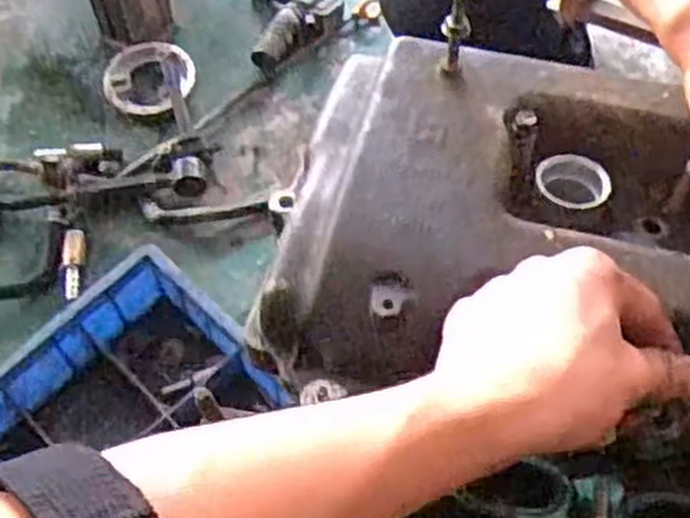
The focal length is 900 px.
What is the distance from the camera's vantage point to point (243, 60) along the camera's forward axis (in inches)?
48.97

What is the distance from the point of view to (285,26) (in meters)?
1.235

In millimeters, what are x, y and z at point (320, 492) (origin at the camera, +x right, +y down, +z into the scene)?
(-6, 61, 235)

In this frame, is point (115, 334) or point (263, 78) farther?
point (263, 78)

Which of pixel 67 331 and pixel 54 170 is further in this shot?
pixel 54 170

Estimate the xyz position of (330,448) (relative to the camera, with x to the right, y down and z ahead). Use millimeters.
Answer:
(-4, 52, 244)

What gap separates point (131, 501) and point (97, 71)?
114.5 cm

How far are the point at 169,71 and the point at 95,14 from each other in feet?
0.485

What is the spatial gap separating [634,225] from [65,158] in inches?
34.36

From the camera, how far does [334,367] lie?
41.5 centimetres

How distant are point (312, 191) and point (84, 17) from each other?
3.193ft

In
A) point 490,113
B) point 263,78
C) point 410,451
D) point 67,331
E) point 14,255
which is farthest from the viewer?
point 263,78

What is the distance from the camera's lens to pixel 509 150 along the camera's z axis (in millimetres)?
440

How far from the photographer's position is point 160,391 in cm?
102.5

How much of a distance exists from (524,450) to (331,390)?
13.2 centimetres

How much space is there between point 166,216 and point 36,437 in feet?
1.022

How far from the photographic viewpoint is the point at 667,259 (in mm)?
394

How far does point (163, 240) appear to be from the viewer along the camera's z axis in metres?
1.123

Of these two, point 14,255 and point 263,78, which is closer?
point 14,255

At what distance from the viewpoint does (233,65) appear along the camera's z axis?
48.66 inches

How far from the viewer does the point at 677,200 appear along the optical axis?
44.1 centimetres

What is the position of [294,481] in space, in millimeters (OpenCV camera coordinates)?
(-13, 57, 231)

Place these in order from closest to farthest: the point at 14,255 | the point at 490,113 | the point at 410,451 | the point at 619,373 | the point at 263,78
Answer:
the point at 410,451 < the point at 619,373 < the point at 490,113 < the point at 14,255 < the point at 263,78
